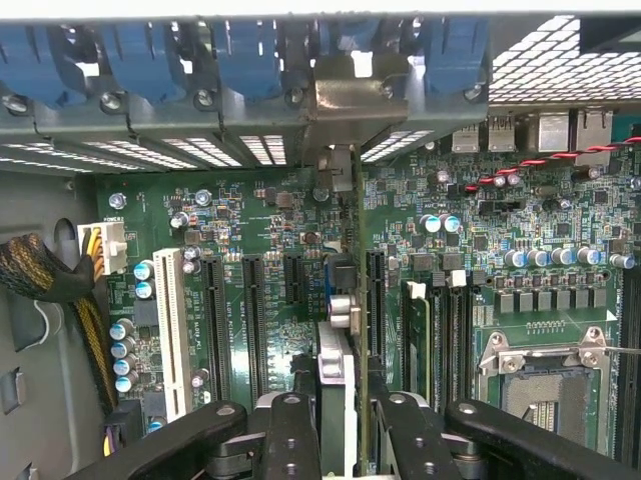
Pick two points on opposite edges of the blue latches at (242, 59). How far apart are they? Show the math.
True size: about 1.1 cm
Edges: (219, 62), (275, 57)
Size in pixels = sqrt((275 - 219)^2 + (62 - 57)^2) = 56 px
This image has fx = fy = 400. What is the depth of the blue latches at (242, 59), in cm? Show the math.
Depth = focal length * true size / size in pixels = 400 * 1.1 / 56 = 7.9 cm
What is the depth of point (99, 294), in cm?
19.4
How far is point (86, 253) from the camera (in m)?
0.162
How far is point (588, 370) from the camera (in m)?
0.218
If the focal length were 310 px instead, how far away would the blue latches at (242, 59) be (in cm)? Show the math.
Depth = focal length * true size / size in pixels = 310 * 1.1 / 56 = 6.1 cm
